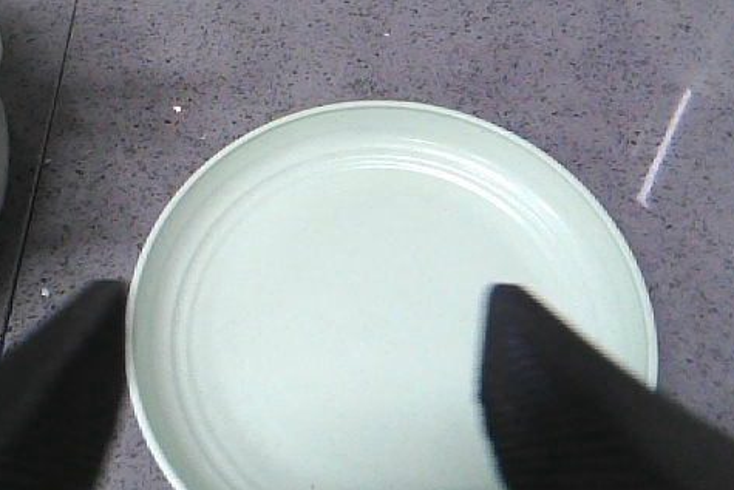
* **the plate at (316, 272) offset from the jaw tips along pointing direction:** 18.3 centimetres
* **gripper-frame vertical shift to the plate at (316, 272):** down: 9.5 centimetres
